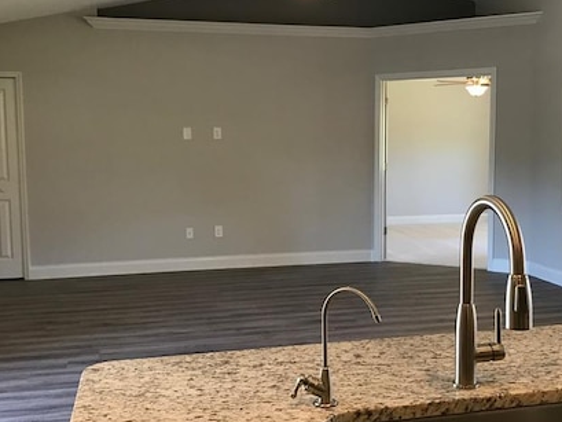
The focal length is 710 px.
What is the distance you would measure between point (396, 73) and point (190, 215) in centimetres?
257

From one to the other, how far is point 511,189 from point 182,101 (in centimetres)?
336

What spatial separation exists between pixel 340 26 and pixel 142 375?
20.8 ft

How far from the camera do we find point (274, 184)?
7.39 m

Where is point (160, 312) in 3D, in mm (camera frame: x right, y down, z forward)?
(-935, 790, 5558)

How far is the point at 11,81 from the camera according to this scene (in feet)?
22.3

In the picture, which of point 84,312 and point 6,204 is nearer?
point 84,312

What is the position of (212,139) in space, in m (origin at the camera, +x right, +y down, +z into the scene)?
(-0.69, -0.72, 7.22)

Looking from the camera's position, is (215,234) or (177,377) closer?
(177,377)

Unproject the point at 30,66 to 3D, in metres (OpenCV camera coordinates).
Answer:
(-2.33, -1.35, 6.80)

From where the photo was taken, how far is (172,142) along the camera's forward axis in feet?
23.4

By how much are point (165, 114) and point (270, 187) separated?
4.20 ft

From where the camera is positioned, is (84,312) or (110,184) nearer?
(84,312)

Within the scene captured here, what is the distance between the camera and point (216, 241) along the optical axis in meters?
7.34

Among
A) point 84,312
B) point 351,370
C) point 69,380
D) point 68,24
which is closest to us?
point 351,370

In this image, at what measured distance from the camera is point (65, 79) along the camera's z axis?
22.6 feet

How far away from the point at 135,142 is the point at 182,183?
607mm

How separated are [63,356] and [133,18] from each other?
3710 millimetres

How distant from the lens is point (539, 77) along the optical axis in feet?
21.1

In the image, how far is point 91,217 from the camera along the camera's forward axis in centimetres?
705

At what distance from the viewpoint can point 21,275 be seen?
6984 mm

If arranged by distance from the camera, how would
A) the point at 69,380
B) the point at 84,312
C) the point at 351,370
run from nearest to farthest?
the point at 351,370 < the point at 69,380 < the point at 84,312

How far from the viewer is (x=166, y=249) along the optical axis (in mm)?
7241
